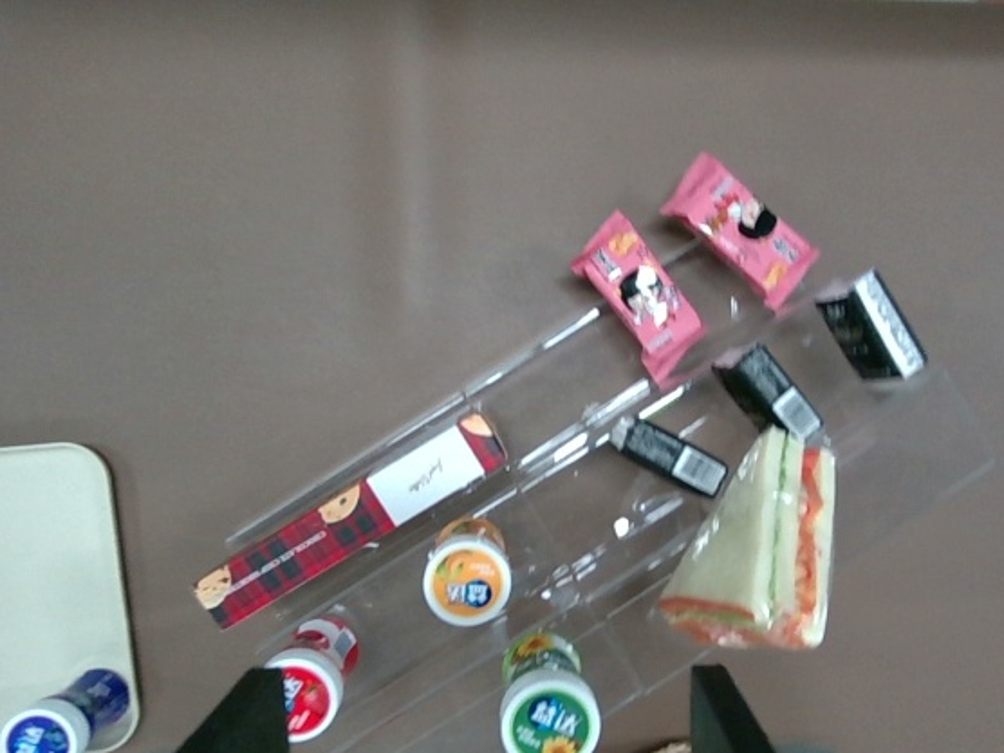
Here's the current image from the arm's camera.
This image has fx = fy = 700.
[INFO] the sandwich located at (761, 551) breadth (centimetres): 8.0
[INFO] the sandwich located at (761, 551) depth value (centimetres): 38.0
